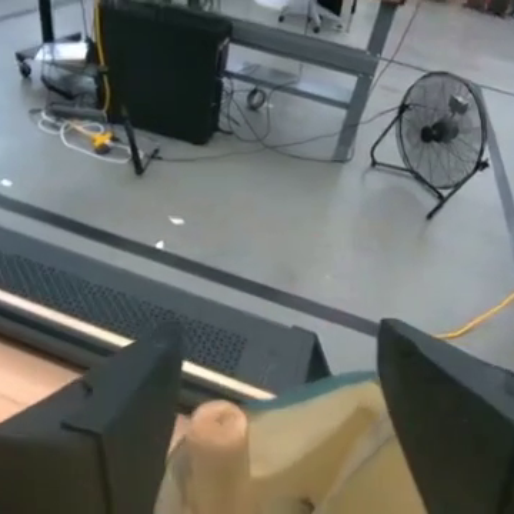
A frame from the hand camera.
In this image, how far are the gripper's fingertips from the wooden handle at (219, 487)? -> Approximately 0.046 meters.
